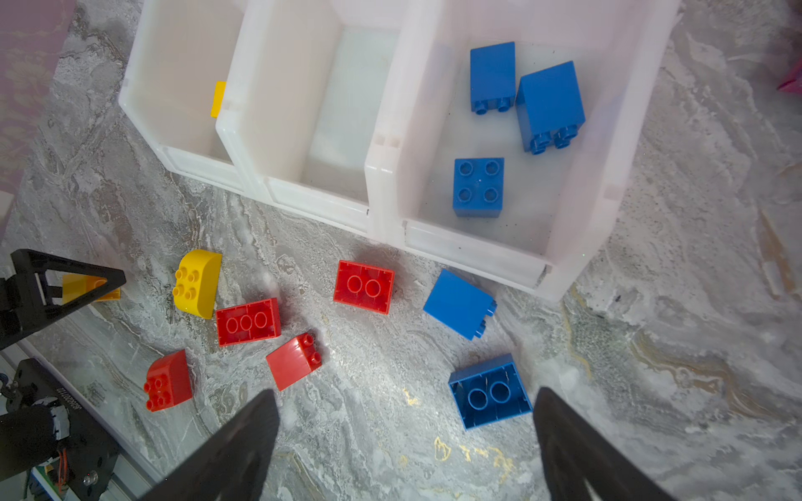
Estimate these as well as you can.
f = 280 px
The horizontal and vertical correction to target the blue brick at pixel <491, 59> is 2.7 inches right and 4.2 inches up.
Only counting the approach direction, the blue lego at pixel <549, 108> is forward of the fingertip plane by 5.3 inches.
Laterally, the red lego at pixel <363, 287> lies away from the gripper tips by 1.1 inches left.
The gripper, to aim squarely at the blue lego at pixel <549, 108>, must move in the image up.
With respect to the fingers, the blue lego at pixel <549, 108> is located on the right.
In the gripper's forward direction, the gap from the tips to the red lego at pixel <363, 287> measures 4.9 inches.
In camera coordinates, the blue brick at pixel <491, 59> has a depth of 8.1 inches.
